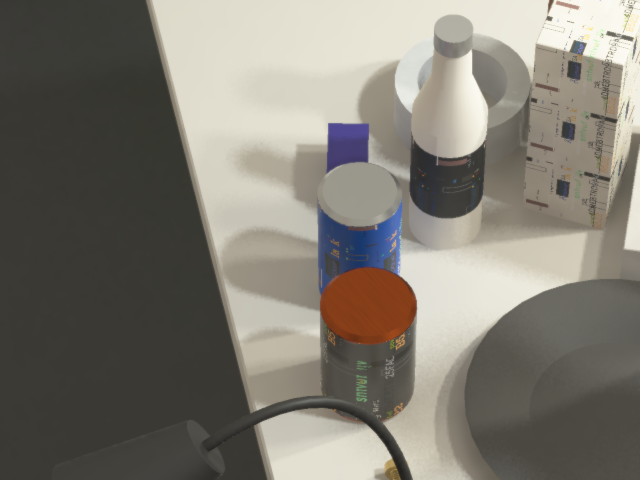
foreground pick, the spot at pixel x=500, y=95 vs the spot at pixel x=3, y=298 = spot at pixel x=500, y=95
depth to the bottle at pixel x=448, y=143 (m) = 2.1
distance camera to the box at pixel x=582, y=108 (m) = 2.1
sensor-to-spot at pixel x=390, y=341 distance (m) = 2.0
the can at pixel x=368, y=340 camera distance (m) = 2.0
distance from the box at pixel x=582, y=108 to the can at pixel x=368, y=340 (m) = 0.3
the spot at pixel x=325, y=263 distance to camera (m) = 2.1
